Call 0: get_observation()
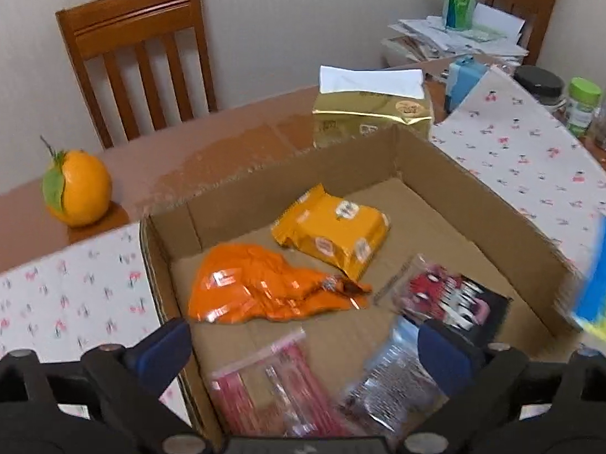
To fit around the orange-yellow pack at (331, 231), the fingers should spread 2 inches.
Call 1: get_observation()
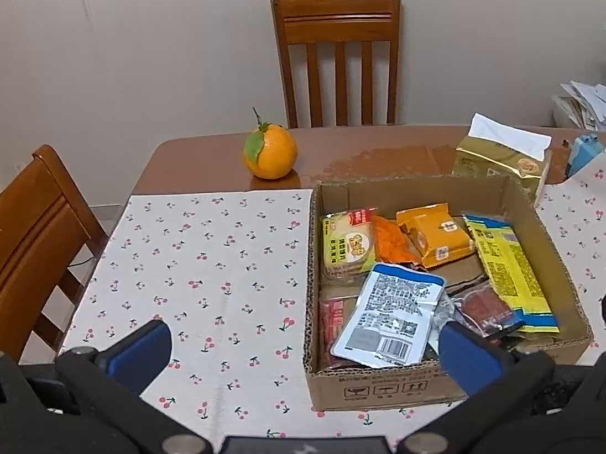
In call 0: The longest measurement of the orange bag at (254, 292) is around 5 inches.
